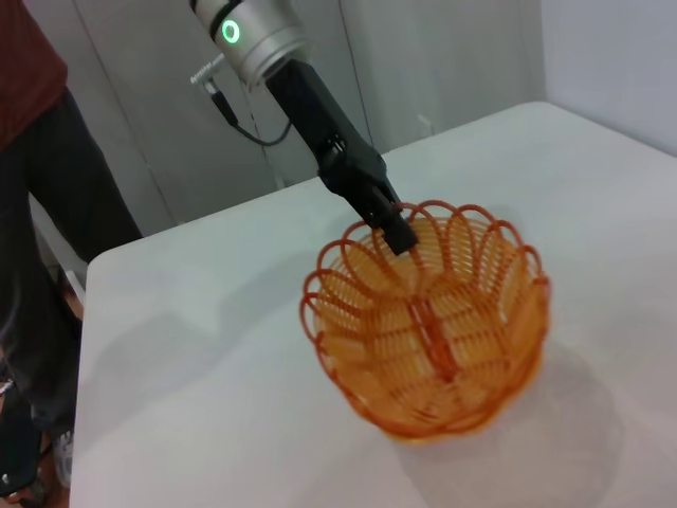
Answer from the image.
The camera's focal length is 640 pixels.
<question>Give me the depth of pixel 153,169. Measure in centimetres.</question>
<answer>Depth: 204.1 centimetres.</answer>
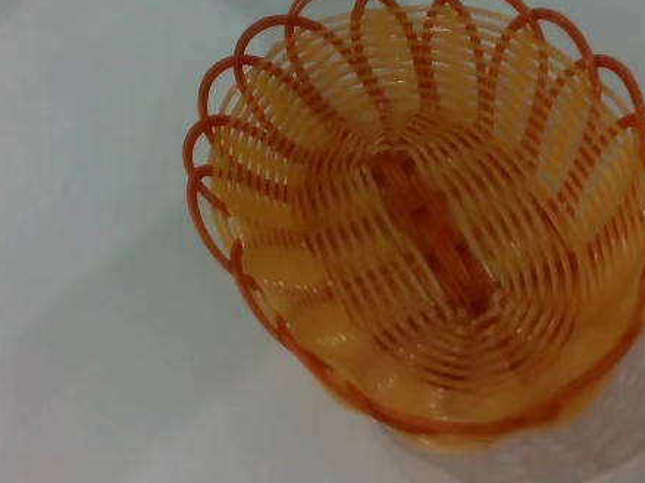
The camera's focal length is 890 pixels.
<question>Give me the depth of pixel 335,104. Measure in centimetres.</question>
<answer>Depth: 33.4 centimetres.</answer>
